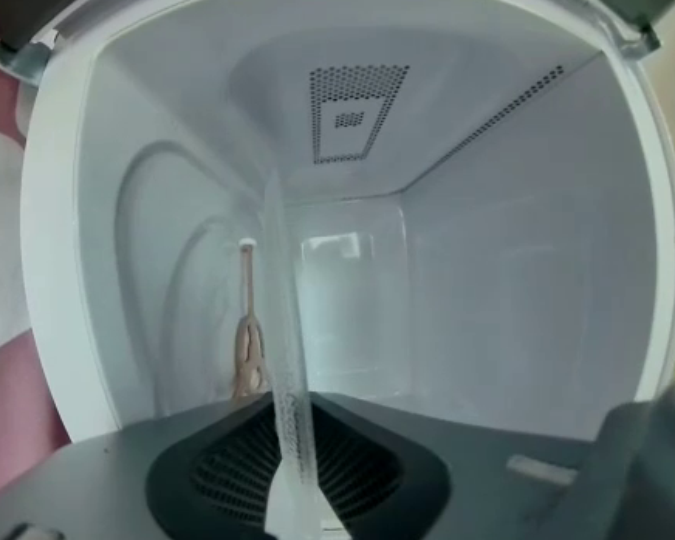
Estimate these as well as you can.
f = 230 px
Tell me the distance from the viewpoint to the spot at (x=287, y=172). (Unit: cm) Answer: Depth: 21.7 cm.
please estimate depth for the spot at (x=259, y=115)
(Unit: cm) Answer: It's 11.0 cm away.
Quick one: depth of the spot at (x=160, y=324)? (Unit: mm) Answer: Looks like 63 mm.
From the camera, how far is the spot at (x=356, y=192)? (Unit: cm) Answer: Looks like 27.9 cm.
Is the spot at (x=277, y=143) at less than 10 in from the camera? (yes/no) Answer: yes
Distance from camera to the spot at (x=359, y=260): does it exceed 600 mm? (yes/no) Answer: no
